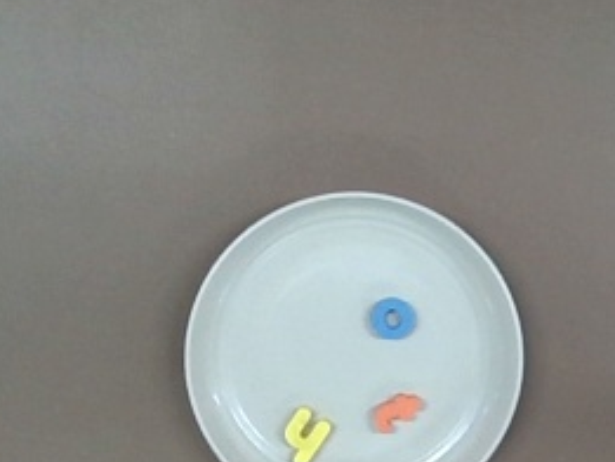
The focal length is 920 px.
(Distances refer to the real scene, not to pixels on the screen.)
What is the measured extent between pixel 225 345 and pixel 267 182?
10.0 centimetres

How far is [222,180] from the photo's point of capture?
557mm

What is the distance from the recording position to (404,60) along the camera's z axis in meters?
0.547

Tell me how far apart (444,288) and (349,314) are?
0.059 metres

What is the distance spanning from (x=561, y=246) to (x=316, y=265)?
0.149 m

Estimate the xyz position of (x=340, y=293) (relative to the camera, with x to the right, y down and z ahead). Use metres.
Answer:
(0.020, 0.038, 0.549)

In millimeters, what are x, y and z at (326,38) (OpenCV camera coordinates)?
(12, -111, 550)

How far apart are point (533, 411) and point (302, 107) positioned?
23.2cm

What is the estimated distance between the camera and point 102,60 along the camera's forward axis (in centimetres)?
55.9

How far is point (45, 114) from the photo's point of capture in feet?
1.847

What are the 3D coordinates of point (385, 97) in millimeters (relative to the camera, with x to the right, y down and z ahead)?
(47, -77, 548)

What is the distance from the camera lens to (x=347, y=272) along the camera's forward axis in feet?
1.798

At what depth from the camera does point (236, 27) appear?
553 millimetres

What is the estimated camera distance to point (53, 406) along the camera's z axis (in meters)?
0.570

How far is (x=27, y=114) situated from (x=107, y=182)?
0.060 meters

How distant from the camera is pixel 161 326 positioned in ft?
1.847

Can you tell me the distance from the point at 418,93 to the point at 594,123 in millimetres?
107

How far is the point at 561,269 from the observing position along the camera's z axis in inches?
21.44
